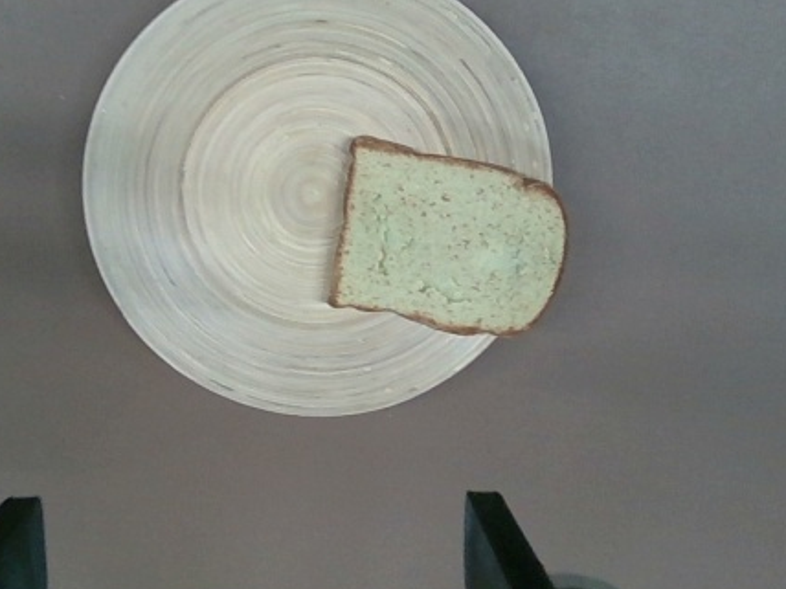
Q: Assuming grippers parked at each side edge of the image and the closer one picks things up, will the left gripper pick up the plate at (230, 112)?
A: yes
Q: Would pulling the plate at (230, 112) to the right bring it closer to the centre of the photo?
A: yes
